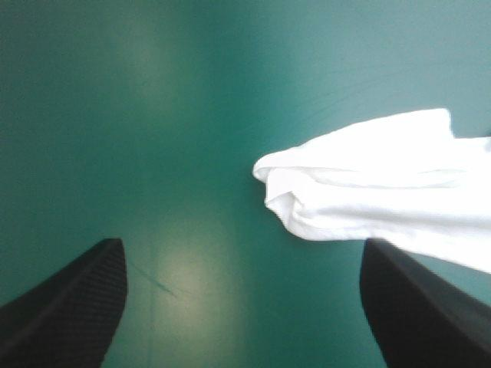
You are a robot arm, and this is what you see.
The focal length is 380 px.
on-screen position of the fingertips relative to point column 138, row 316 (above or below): above
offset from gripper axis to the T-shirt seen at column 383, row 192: 10.6 cm to the right / 4.9 cm down
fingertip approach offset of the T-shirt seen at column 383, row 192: 15.7 cm
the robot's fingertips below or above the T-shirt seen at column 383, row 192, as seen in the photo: below
